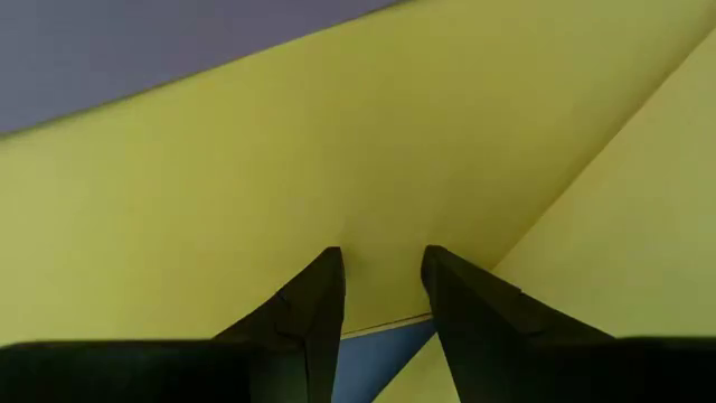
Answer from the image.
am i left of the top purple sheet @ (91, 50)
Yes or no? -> no
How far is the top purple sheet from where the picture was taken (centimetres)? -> about 9.5 cm
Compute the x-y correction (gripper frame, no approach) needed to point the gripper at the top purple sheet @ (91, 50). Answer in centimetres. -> left by 8.2 cm / up by 6.0 cm
